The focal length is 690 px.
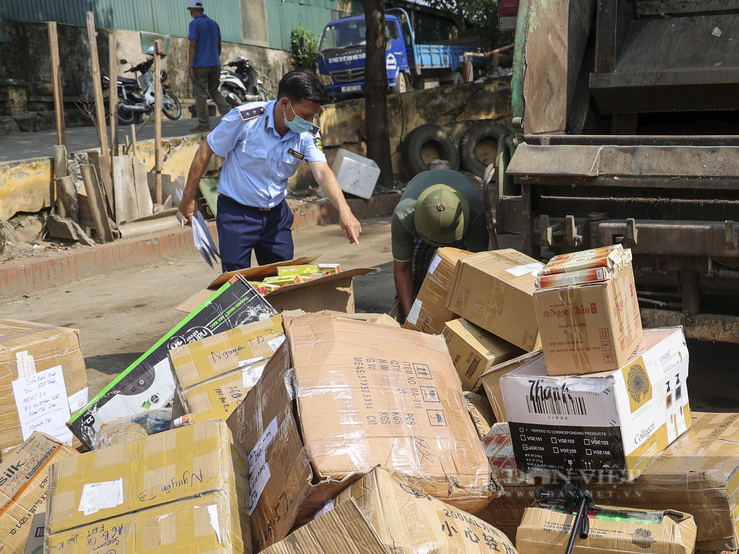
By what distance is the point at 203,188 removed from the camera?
7323 mm

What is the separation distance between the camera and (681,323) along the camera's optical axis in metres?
2.85

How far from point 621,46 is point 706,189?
5.52 ft

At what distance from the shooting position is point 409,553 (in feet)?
4.66

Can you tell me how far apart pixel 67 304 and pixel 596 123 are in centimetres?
396

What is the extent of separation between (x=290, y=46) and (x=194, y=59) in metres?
8.62

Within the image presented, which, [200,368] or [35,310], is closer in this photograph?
[200,368]

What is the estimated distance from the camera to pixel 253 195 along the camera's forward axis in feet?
11.7

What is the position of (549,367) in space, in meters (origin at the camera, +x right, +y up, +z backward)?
(0.52, -0.26, -1.99)

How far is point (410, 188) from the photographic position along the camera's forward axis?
3.76m

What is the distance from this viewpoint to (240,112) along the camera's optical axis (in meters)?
3.51

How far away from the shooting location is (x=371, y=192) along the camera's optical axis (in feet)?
28.4

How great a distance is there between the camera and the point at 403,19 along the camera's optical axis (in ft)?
46.5

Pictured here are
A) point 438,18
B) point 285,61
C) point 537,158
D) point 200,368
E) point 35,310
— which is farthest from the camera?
point 438,18

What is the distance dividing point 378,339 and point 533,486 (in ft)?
2.08

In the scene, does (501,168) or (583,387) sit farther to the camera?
(501,168)

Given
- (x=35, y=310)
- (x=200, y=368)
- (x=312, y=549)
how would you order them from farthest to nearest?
(x=35, y=310)
(x=200, y=368)
(x=312, y=549)

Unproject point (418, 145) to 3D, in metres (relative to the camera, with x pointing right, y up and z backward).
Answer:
(0.70, 1.85, -9.74)

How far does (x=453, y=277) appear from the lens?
3050 millimetres

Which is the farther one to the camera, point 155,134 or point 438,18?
point 438,18

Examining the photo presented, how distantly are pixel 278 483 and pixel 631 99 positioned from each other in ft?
10.8

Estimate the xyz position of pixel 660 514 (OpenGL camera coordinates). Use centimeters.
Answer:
(75, -62, -178)

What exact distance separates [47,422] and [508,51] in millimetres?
15623
